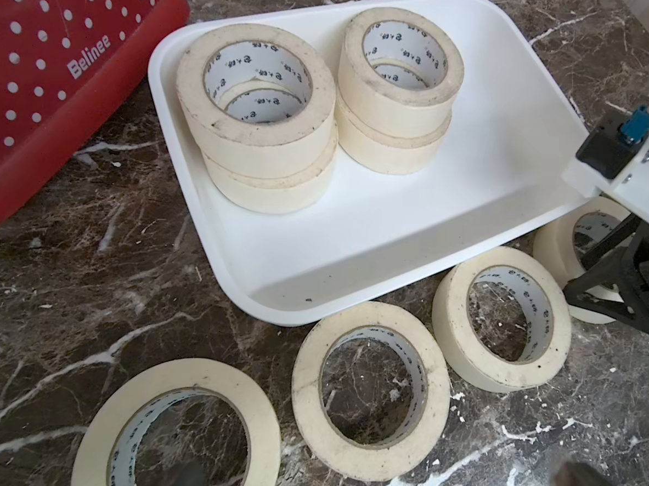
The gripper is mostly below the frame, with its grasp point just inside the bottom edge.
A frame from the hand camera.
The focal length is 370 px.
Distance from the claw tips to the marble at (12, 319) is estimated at 12.2 inches.
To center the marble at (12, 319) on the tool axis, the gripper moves 10.3 inches left and 2.3 inches down.
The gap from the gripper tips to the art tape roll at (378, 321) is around 7.3 inches.
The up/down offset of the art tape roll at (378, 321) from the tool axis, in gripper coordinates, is 2.8 inches down.
